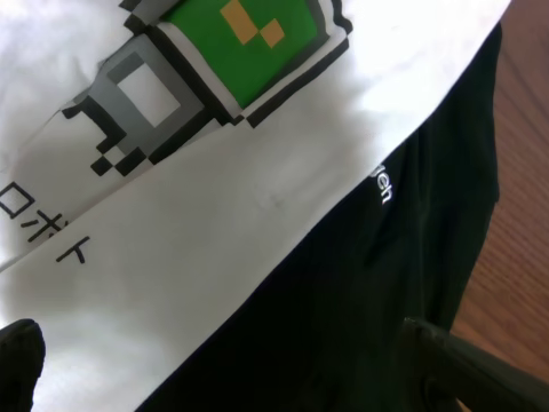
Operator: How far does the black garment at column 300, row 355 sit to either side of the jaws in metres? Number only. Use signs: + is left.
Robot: -0.037
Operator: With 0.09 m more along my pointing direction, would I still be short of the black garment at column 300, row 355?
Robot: No
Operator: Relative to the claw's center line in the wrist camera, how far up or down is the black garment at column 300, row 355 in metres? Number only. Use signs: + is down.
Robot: 0.062
